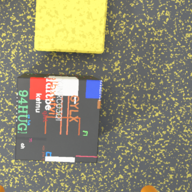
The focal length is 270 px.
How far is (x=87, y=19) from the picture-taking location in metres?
0.264

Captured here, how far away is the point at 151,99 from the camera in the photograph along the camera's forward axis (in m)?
0.320

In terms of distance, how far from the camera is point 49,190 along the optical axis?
12.47 inches

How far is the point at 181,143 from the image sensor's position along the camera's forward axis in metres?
0.333

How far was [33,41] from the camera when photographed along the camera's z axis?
0.953 ft

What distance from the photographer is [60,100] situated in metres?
0.239
